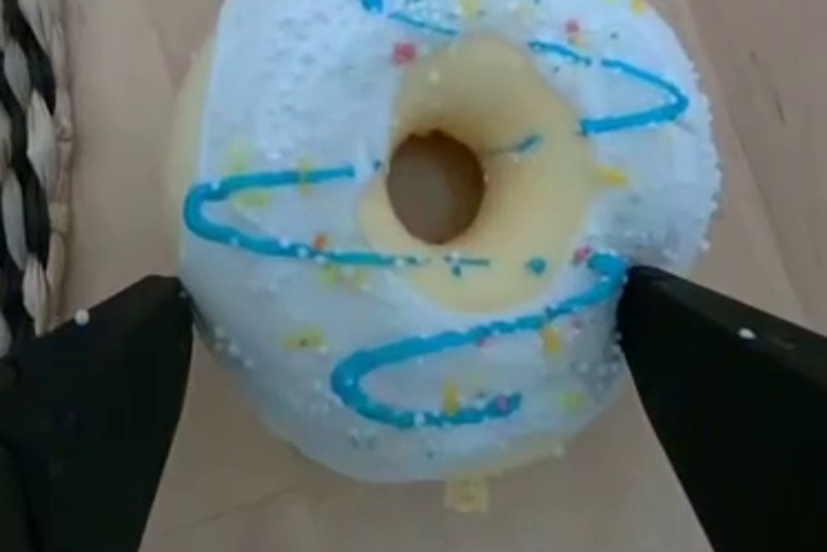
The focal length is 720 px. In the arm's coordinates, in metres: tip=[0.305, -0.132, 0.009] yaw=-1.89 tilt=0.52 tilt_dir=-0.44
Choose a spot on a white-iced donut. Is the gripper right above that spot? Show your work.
White-iced donut: pixel (417, 353)
Where the gripper would land: (410, 292)
Offset right in the image ≈ -0.003 m
Offset up in the image ≈ -0.007 m
Image right, in the arm's axes = (cos(yaw), sin(yaw)) = (cos(-1.89), sin(-1.89)) = (-0.314, -0.949)
Image up, in the arm's axes = (-sin(yaw), cos(yaw)) = (0.949, -0.314)
Move = offset right * image right + offset up * image up = -0.003 * (-0.314, -0.949) + (-0.007) * (0.949, -0.314) = (-0.006, 0.005) m
Goal = tip + move = (0.305, -0.132) + (-0.006, 0.005) = (0.299, -0.127) m
Distance to move = sqrt((-0.006)^2 + 0.005^2) = 0.008 m
Lined up (within 0.02 m)? 0.008 < 0.02, so yes
